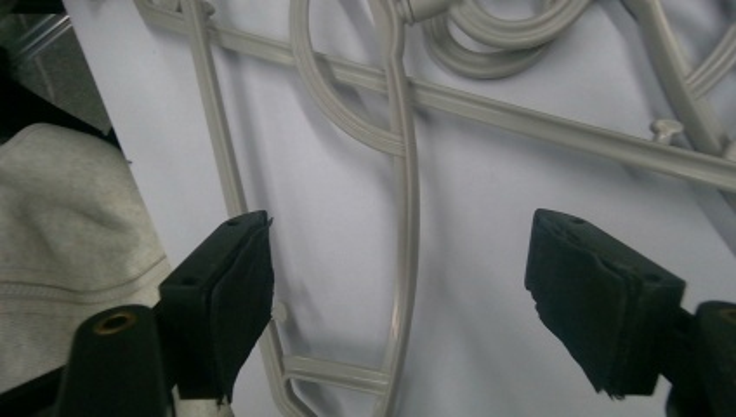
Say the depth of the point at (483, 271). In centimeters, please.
Roughly 17.2 cm from the viewpoint.
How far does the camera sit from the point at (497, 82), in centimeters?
17.8 cm from the camera.
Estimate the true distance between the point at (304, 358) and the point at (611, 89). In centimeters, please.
Around 19.1 cm.
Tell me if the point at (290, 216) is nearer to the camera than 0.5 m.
Yes
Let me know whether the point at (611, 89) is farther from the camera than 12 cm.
Yes
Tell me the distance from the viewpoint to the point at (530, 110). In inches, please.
6.2 in, roughly.
